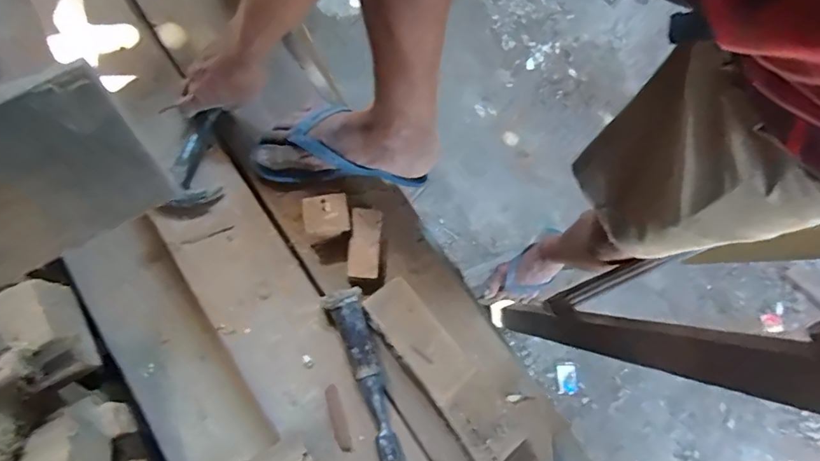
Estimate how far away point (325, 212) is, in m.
0.597
